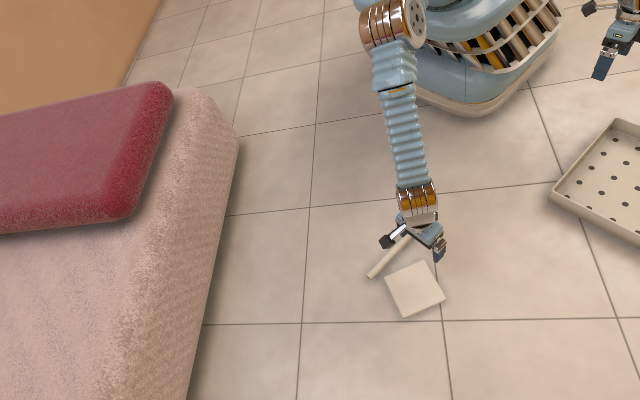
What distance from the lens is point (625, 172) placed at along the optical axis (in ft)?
3.01

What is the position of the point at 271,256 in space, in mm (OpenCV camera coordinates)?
(-148, 173, 1089)

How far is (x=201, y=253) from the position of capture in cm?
100.8

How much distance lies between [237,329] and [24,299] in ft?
1.67

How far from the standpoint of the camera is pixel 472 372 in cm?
79.2

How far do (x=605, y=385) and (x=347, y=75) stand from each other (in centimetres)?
121.4

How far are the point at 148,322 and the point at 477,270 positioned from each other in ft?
2.61

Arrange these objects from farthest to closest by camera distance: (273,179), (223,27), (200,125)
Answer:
(223,27) > (273,179) > (200,125)

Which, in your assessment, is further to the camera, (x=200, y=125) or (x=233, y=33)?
(x=233, y=33)

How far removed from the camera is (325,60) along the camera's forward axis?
1511 mm

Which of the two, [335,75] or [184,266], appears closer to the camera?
[184,266]

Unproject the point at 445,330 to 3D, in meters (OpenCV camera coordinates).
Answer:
(0.300, 0.312, 0.850)

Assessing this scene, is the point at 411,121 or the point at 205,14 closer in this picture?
the point at 411,121

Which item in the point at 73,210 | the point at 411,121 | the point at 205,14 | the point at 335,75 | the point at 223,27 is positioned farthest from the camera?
the point at 205,14

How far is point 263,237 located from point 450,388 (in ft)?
2.15

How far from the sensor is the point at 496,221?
0.95 metres

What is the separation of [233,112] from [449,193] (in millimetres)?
945

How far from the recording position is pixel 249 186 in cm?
126.2

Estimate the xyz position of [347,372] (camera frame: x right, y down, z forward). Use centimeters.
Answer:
(6.7, 41.8, 86.2)

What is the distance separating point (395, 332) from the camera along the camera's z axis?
87.9cm

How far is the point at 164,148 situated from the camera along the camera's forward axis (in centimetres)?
99.8

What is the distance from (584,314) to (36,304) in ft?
4.08

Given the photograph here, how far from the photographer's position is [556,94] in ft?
3.62
